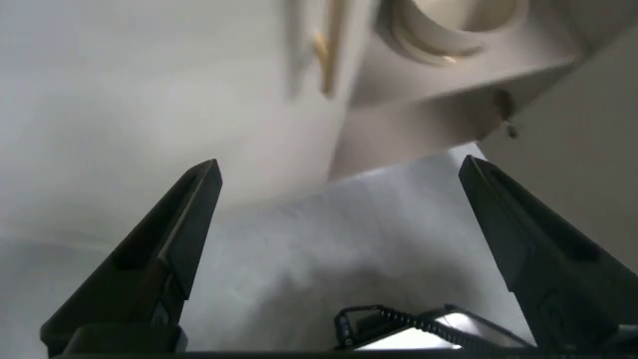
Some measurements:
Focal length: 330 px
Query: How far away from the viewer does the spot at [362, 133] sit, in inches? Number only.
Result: 25.6
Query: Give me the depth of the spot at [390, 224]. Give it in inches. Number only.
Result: 28.5
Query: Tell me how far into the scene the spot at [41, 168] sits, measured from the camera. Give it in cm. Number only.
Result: 26.4
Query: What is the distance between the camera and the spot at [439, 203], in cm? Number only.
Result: 74.4
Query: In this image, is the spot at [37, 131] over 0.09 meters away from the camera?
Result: yes
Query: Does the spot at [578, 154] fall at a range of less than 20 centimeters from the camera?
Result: no
